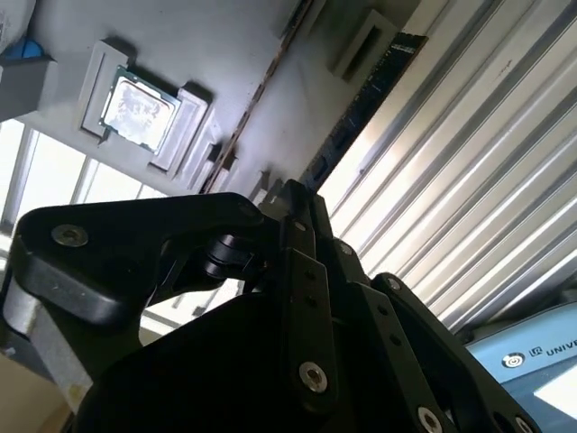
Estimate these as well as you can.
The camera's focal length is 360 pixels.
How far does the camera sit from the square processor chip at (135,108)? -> 201 mm
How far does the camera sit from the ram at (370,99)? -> 146 mm
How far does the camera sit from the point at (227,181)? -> 231 mm
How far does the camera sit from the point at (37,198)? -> 251 mm
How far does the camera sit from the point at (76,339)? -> 63 mm
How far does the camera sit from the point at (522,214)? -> 256 mm
